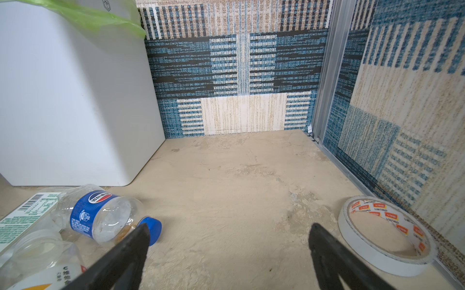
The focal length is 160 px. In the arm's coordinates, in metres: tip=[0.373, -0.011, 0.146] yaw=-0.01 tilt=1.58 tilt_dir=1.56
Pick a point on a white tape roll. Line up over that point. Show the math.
White tape roll: pixel (407, 266)
Going straight down, the gripper lands: below the image
Gap right in the image ≈ 0.186 m
Gap up in the image ≈ 0.038 m
Image right, in the arm's axes = (cos(yaw), sin(yaw)) = (cos(-0.01), sin(-0.01)) = (1.000, -0.010)
Image up, in the arm's axes = (-sin(yaw), cos(yaw)) = (0.010, 1.000)
Move = gap right × image right + gap up × image up = 0.186 × (1.000, -0.010) + 0.038 × (0.010, 1.000) = (0.186, 0.036) m
Target = tip + move = (0.373, -0.011) + (0.186, 0.036) = (0.559, 0.025) m
Distance to move = √(0.186² + 0.036²) = 0.189 m
Lined up to begin with (within 0.02 m)? 0.189 ≥ 0.02, so no
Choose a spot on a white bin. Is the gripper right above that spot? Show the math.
White bin: pixel (81, 130)
Going straight down, the gripper lands: below the image
Gap right in the image ≈ -0.248 m
Gap up in the image ≈ 0.198 m
Image right, in the arm's axes = (cos(yaw), sin(yaw)) = (cos(-0.01), sin(-0.01)) = (1.000, -0.010)
Image up, in the arm's axes = (-sin(yaw), cos(yaw)) = (0.010, 1.000)
Move = gap right × image right + gap up × image up = -0.248 × (1.000, -0.010) + 0.198 × (0.010, 1.000) = (-0.246, 0.200) m
Target = tip + move = (0.373, -0.011) + (-0.246, 0.200) = (0.127, 0.189) m
Distance to move = √((-0.246)² + 0.200²) = 0.317 m
Lined up (within 0.02 m)? 0.317 ≥ 0.02, so no
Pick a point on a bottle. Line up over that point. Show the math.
Bottle: pixel (104, 215)
Going straight down, the gripper lands: below the image
Gap right in the image ≈ -0.169 m
Gap up in the image ≈ 0.094 m
Image right, in the arm's axes = (cos(yaw), sin(yaw)) = (cos(-0.01), sin(-0.01)) = (1.000, -0.010)
Image up, in the arm's axes = (-sin(yaw), cos(yaw)) = (0.010, 1.000)
Move = gap right × image right + gap up × image up = -0.169 × (1.000, -0.010) + 0.094 × (0.010, 1.000) = (-0.168, 0.096) m
Target = tip + move = (0.373, -0.011) + (-0.168, 0.096) = (0.205, 0.085) m
Distance to move = √((-0.168)² + 0.096²) = 0.193 m
Lined up to begin with (within 0.02 m)? 0.193 ≥ 0.02, so no
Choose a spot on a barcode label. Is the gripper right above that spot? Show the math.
Barcode label: pixel (36, 197)
Going straight down, the gripper lands: below the image
Gap right in the image ≈ -0.310 m
Gap up in the image ≈ 0.139 m
Image right, in the arm's axes = (cos(yaw), sin(yaw)) = (cos(-0.01), sin(-0.01)) = (1.000, -0.010)
Image up, in the arm's axes = (-sin(yaw), cos(yaw)) = (0.010, 1.000)
Move = gap right × image right + gap up × image up = -0.310 × (1.000, -0.010) + 0.139 × (0.010, 1.000) = (-0.309, 0.142) m
Target = tip + move = (0.373, -0.011) + (-0.309, 0.142) = (0.064, 0.131) m
Distance to move = √((-0.309)² + 0.142²) = 0.340 m
Lined up (within 0.02 m)? 0.340 ≥ 0.02, so no
